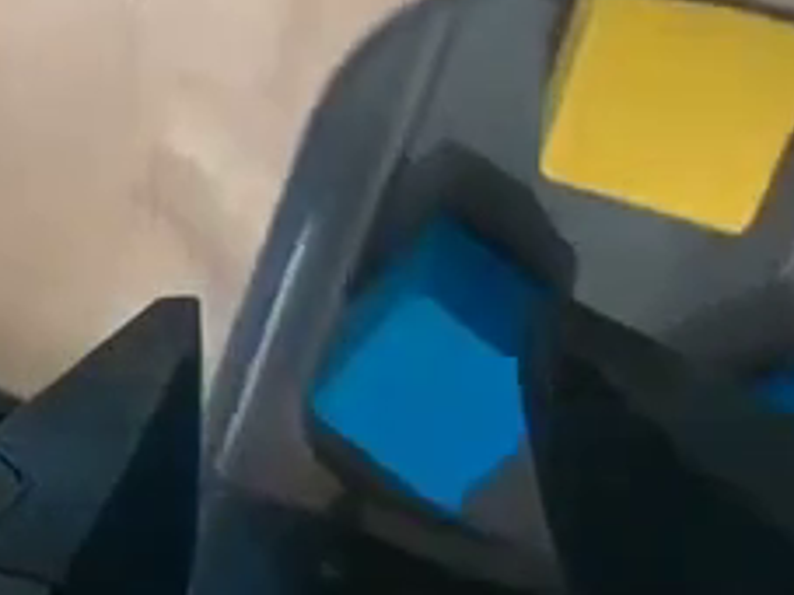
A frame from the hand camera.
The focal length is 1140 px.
Prompt: Could a parallel gripper set to 0.017 metres close around the yellow block at 687,103?
Response: nope

Prompt: how far is the yellow block at 687,103 from the blue block at 417,390 in real life
Response: approximately 0.062 metres

